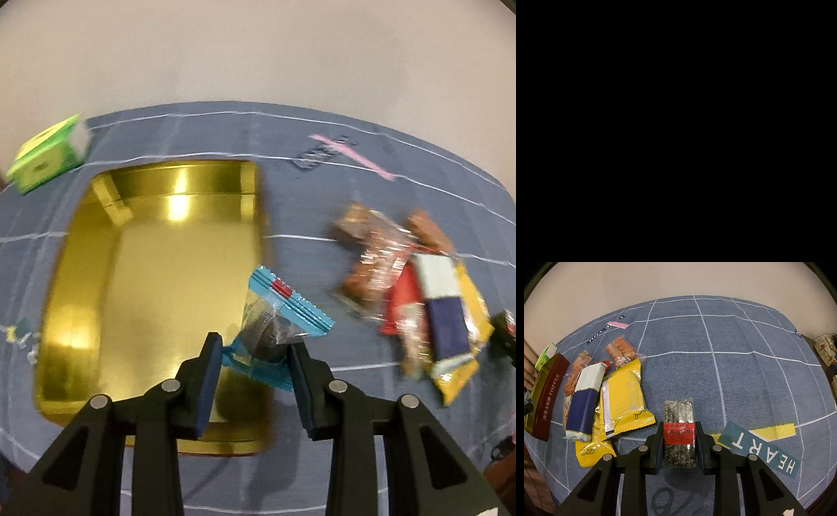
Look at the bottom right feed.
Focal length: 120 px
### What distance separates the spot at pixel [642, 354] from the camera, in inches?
~7.1 in

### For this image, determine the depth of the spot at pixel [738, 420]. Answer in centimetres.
~12.5 cm

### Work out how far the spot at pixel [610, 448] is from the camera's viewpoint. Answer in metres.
~0.113 m

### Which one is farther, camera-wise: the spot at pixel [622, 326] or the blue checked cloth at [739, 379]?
the spot at pixel [622, 326]

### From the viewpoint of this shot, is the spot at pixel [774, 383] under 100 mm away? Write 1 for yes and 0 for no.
0

